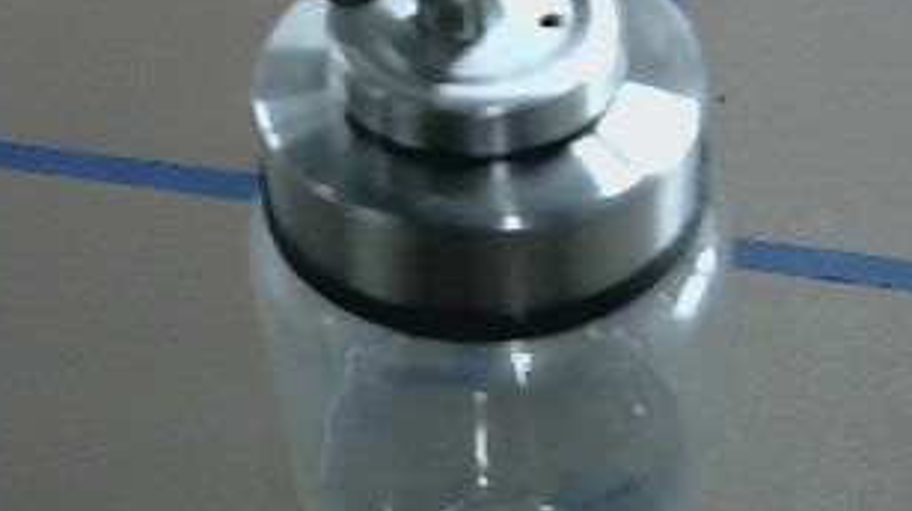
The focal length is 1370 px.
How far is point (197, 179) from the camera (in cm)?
37.5
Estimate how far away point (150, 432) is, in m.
0.32
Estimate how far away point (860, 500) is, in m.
0.30
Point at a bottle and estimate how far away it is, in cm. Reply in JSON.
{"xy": [482, 248], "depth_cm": 14.0}
